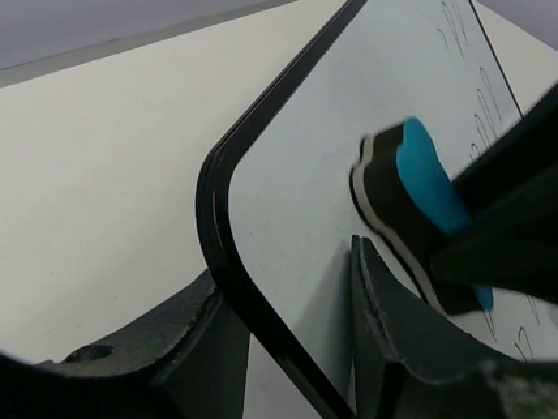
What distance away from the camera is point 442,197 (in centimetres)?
17.0

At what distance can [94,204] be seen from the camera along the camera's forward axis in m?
0.375

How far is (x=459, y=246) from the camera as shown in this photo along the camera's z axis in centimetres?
15.5

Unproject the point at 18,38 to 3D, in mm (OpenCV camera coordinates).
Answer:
(-237, -156, 479)

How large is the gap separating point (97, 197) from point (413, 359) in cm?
34.5

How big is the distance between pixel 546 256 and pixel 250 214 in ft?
0.280

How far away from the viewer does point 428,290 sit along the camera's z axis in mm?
172

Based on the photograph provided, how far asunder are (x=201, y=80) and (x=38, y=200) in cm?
19.9

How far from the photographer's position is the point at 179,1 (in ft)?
1.936

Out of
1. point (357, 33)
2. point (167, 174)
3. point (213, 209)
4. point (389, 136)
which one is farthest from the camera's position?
point (167, 174)

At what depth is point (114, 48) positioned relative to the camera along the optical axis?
1.739ft

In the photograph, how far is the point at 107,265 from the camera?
34.6 centimetres

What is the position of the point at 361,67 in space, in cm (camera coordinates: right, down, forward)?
(3.1, -5.4, 19.1)

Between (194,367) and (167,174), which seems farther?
(167,174)

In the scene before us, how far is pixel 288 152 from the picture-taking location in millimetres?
137

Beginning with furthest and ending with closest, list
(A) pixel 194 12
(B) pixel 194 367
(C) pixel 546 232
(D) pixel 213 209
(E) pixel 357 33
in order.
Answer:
(A) pixel 194 12 → (E) pixel 357 33 → (C) pixel 546 232 → (D) pixel 213 209 → (B) pixel 194 367

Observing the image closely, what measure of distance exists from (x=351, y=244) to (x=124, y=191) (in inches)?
10.88

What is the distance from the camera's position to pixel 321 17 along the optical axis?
0.642 meters

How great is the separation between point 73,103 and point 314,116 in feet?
1.115

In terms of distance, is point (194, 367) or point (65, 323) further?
point (65, 323)

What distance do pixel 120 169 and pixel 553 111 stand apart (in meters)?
0.325

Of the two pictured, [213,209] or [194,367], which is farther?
[213,209]

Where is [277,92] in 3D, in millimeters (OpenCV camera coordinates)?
(0, -32, 141)
